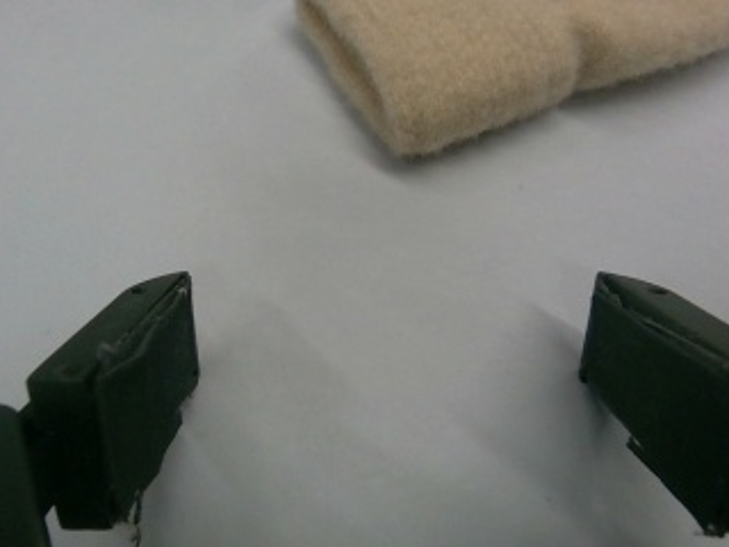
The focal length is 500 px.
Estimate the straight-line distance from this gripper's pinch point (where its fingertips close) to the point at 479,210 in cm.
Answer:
3.3

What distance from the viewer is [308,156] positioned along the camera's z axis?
129 millimetres

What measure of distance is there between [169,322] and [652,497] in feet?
0.302

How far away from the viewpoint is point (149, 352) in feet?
0.231

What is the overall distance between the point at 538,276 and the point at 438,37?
0.063 metres

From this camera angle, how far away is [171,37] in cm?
15.2

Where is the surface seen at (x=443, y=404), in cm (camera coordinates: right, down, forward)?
(1.6, 2.6, 10.0)

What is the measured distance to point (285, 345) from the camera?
0.347 feet

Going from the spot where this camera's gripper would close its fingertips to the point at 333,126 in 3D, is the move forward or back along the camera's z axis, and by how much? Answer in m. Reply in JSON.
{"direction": "forward", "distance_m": 0.021}

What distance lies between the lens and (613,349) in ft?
0.264

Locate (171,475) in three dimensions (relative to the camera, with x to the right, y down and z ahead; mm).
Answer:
(-37, 39, 93)

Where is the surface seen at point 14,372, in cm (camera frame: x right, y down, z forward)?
(-7.5, 2.1, 10.3)

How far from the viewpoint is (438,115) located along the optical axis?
0.116m

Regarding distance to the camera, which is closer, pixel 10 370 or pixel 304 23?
pixel 10 370

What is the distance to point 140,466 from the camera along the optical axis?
69 mm

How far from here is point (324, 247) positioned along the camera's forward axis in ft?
0.382

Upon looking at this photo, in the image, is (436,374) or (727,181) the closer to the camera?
(436,374)

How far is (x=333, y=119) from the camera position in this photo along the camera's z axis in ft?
0.443

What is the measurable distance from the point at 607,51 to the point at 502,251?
0.058 m

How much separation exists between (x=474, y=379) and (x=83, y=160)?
0.114 metres

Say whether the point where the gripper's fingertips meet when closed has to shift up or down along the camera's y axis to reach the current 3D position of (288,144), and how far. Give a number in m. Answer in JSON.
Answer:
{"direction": "up", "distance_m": 0.041}

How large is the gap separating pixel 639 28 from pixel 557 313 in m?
0.075

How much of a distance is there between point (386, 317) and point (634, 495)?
0.188 ft

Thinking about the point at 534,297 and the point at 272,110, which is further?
the point at 272,110

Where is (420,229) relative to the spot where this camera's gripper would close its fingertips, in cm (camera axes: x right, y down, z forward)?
(0.8, -1.7, 0.6)
